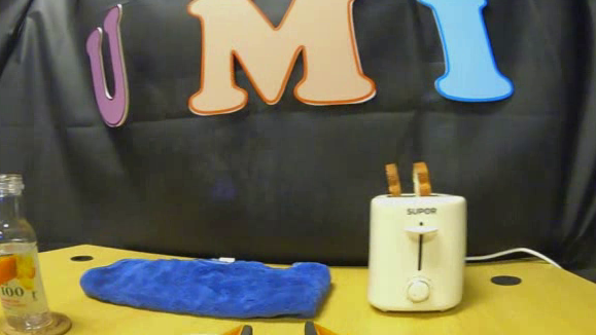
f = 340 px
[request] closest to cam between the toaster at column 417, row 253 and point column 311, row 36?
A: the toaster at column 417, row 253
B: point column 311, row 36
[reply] A
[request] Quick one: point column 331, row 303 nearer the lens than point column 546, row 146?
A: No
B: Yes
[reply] B
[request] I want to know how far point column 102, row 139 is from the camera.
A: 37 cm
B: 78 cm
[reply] B
